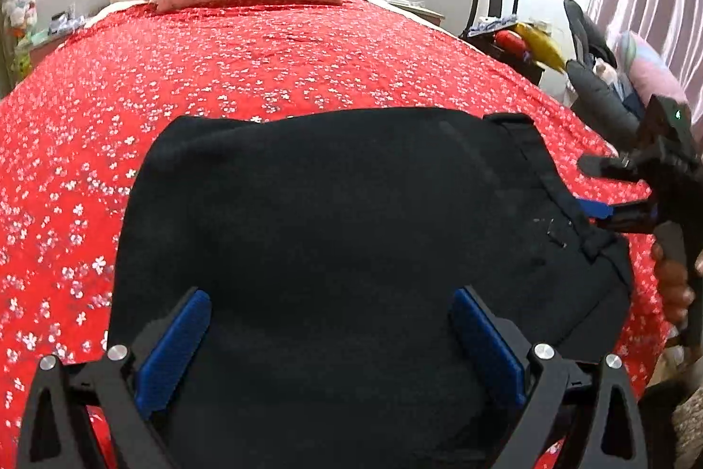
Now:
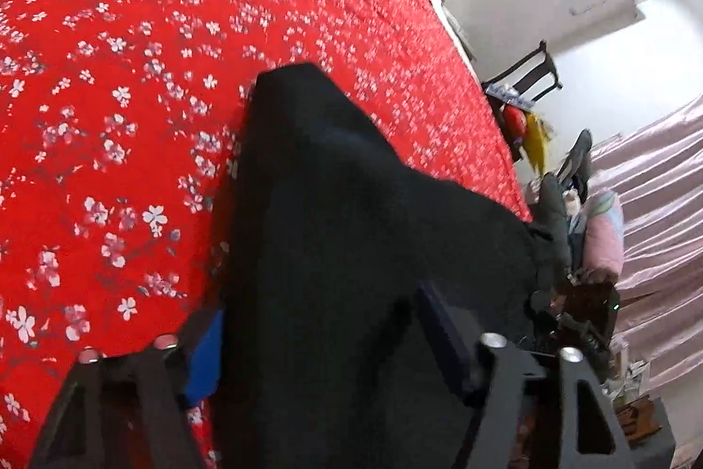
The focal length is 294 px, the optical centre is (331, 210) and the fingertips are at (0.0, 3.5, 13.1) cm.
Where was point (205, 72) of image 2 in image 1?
[127, 169]
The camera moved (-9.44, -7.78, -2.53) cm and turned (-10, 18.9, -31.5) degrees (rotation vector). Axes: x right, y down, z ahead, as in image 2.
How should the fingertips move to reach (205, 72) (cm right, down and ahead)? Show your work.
Match in image 1: (127, 169)
Lens distortion: too large to triangulate
Estimated depth ≈ 14.6 cm
Right of the camera ≈ -7.3 cm
Down from the camera ≈ -8.0 cm
From the fingertips = (right, down, depth) - fingertips = (-7.3, -8.0, 14.6) - (0.0, 3.5, 13.1) = (-7.3, -11.5, 1.5) cm
Would the fingertips close on that exact spot? no
